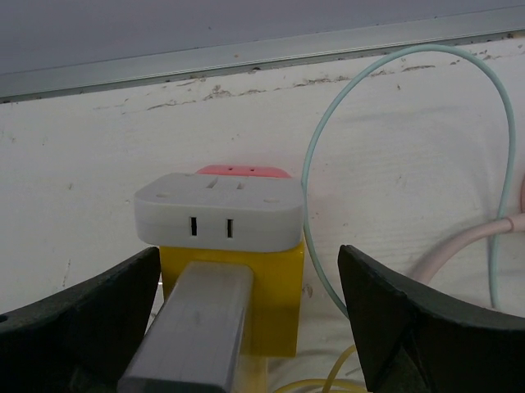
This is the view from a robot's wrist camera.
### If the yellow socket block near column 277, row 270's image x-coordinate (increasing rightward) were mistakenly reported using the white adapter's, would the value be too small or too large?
Too small

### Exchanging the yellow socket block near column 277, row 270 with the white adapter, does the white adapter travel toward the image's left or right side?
Right

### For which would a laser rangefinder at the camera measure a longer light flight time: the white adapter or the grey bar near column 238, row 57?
The grey bar

